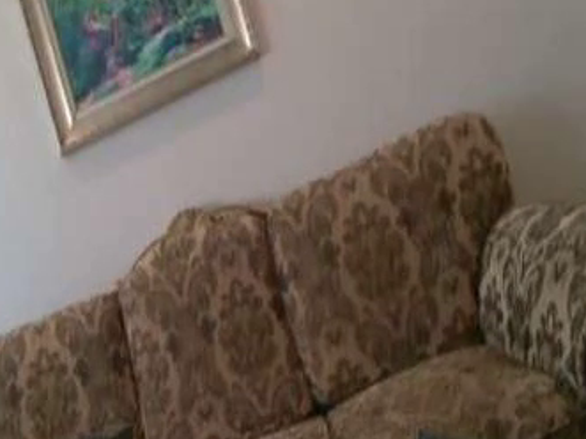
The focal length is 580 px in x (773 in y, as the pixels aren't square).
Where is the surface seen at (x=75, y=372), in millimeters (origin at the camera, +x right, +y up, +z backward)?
(-718, -377, -1820)

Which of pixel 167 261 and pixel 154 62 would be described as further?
pixel 154 62

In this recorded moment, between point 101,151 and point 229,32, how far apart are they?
1.935ft

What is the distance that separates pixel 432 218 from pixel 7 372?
4.705 feet

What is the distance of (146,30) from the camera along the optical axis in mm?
2161

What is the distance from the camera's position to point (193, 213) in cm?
207.0

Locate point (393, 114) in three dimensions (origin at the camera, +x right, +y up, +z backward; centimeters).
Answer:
(36.3, 28.9, -217.5)

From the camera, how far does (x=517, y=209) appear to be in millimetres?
1768

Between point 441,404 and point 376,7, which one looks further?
point 376,7

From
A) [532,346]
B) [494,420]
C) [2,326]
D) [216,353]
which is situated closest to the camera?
[494,420]

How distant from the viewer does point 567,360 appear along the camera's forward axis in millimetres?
1274

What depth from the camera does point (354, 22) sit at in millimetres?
2179

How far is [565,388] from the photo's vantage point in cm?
126.4

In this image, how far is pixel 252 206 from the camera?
84.93 inches

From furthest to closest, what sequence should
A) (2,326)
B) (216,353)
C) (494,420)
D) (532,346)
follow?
(2,326) > (216,353) > (532,346) > (494,420)

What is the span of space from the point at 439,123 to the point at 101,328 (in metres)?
1.216

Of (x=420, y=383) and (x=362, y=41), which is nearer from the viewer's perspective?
(x=420, y=383)

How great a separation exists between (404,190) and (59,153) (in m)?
1.282

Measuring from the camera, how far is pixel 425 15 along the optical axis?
7.162ft

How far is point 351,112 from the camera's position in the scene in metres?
2.174

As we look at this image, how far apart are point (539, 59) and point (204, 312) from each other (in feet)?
4.544

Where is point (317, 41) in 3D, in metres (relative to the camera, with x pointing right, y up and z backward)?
(0.085, 0.493, -2.176)

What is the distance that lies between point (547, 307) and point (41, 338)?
1.512 meters
